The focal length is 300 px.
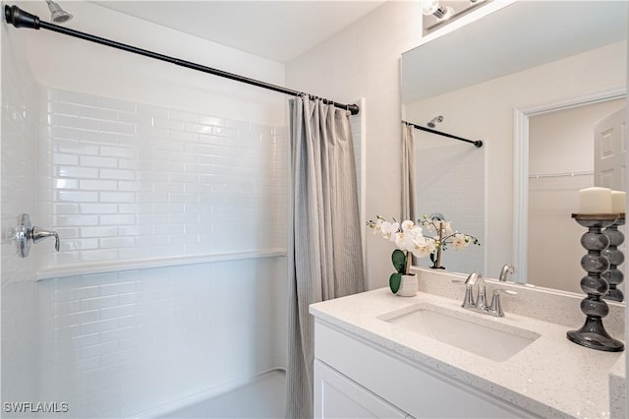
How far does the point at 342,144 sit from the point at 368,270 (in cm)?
74

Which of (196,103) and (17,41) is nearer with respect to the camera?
(17,41)

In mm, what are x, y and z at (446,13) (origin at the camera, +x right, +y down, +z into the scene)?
(596, -883, 1366)

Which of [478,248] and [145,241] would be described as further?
[145,241]

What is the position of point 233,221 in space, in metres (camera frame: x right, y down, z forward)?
(-0.58, 0.09, 2.17)

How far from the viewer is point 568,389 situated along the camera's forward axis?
68 cm

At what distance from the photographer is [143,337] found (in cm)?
183

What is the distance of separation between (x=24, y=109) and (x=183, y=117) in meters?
0.80

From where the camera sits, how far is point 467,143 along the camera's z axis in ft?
4.47

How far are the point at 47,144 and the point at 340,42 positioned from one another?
172 centimetres

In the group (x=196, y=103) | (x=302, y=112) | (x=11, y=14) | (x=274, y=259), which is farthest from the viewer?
(x=274, y=259)

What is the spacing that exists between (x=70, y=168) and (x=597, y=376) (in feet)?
7.36

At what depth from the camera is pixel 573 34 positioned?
1042mm

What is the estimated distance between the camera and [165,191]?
1.89 m

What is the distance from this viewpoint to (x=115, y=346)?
1743 millimetres

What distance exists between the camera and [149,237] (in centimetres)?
184

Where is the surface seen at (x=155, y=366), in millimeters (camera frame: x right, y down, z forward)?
(-979, 967, 1871)

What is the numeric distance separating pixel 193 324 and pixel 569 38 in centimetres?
236

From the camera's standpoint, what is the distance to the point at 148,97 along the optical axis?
185 cm

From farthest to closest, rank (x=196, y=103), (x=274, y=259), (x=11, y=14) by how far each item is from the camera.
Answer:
(x=274, y=259), (x=196, y=103), (x=11, y=14)

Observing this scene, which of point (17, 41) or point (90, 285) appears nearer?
point (17, 41)

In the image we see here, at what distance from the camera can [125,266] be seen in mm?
1730

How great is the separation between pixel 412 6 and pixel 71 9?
180 centimetres
